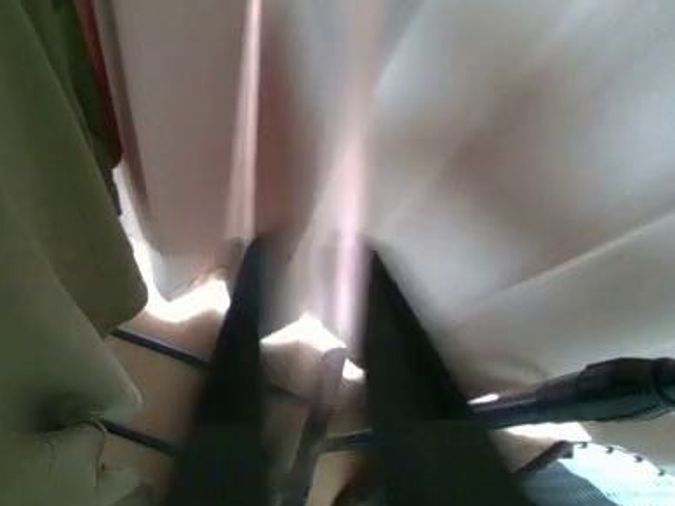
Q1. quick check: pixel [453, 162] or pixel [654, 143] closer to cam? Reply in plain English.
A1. Pixel [654, 143] is nearer the lens.

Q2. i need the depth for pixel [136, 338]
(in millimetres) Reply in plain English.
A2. That's 989 millimeters.

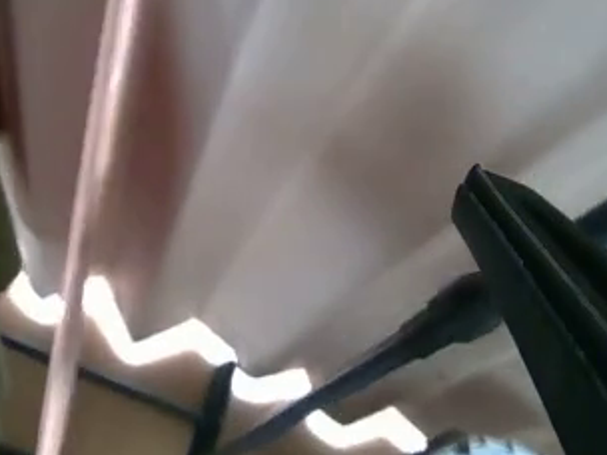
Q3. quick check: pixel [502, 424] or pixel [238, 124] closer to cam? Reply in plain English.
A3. Pixel [238, 124] is nearer the lens.

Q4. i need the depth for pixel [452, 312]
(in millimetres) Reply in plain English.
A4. That's 428 millimeters.

